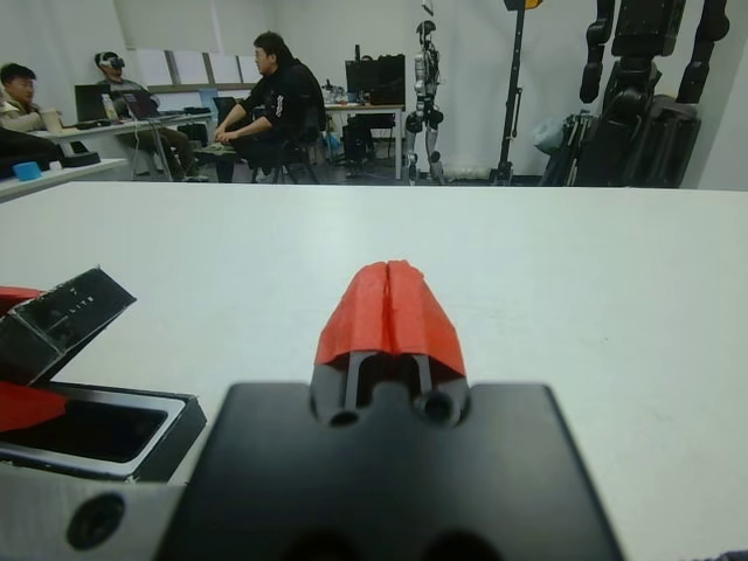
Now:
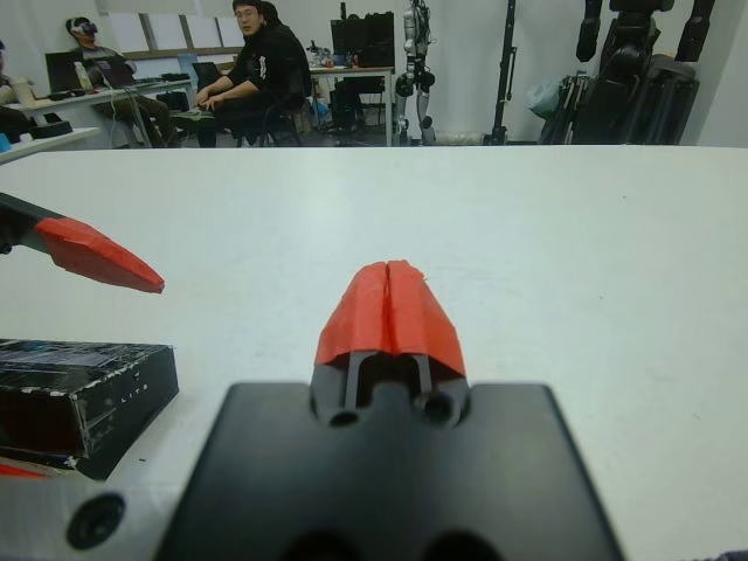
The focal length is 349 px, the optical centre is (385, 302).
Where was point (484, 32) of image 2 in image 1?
[491, 74]
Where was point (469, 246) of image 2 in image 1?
[473, 281]
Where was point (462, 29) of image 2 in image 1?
[469, 71]
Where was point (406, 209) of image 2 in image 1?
[413, 244]
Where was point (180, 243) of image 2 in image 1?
[199, 272]
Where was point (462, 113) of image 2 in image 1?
[469, 149]
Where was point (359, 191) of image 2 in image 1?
[369, 225]
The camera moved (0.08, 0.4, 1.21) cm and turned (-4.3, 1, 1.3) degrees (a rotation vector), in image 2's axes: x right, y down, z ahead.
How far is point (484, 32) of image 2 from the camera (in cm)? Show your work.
Same point in image 1: (491, 74)
Lens distortion: small
With the camera's turn undone = (491, 74) rotated by (4.3, -1, -1.3) degrees = (484, 34)
Shift in y = 34 − 32 = 2 px, too small to triangulate
Depth ≈ 227.9 cm
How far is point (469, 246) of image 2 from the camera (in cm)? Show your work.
Same point in image 1: (473, 281)
Lens distortion: small
With the camera's turn undone = (473, 281) rotated by (4.3, -1, -1.3) degrees = (466, 253)
Shift in y = 253 − 246 = 7 px, too small to triangulate
Depth ≈ 28.8 cm
